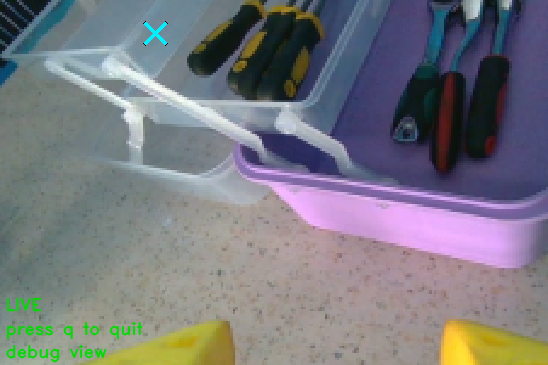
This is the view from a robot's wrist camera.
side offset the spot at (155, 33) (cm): 8.5 to the left
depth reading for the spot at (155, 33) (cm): 19.0
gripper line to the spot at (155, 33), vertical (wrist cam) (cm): 5.5 up
